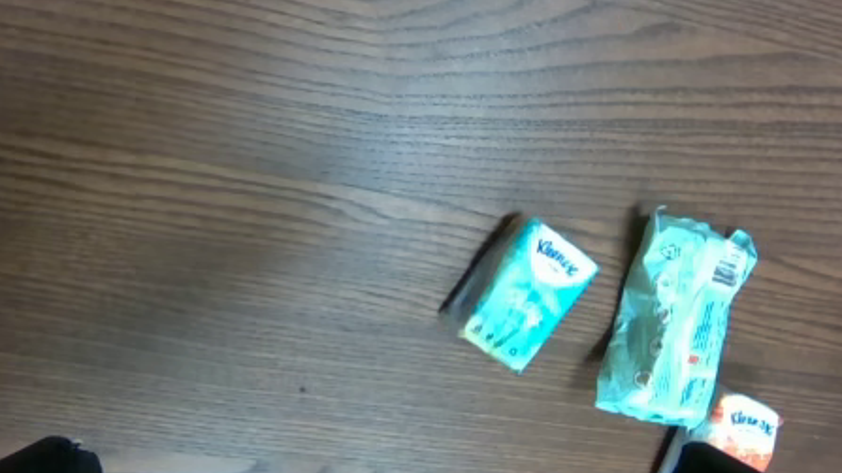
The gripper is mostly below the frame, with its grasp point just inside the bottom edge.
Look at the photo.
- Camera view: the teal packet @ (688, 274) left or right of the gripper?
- Right, judging by the image.
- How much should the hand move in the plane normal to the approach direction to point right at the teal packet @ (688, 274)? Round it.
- You'd move 17 cm to the right and 9 cm down.
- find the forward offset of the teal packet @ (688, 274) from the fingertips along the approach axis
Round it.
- Roughly 23 cm ahead of the tips.
